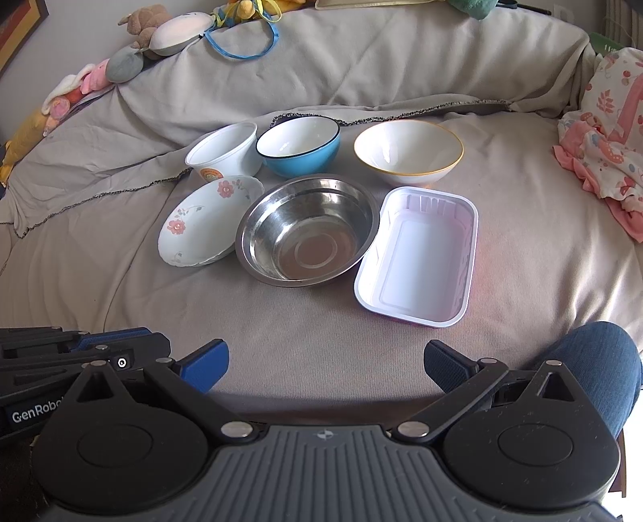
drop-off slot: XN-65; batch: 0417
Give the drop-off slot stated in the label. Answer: The drop-off slot is XN-65.
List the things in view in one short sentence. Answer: There are several bowls, a floral dish, a rectangular tray, soft toys, patterned fabric, a fabric-covered seat, a denim-clad knee and black robot grippers.
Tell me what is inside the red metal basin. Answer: The metal basin is silver rather than red, and it is empty.
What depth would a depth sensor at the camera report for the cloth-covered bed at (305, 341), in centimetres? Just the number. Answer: 32.1
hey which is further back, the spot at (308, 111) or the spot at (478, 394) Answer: spot at (308, 111)
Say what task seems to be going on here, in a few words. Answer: Picking up or sorting dishes
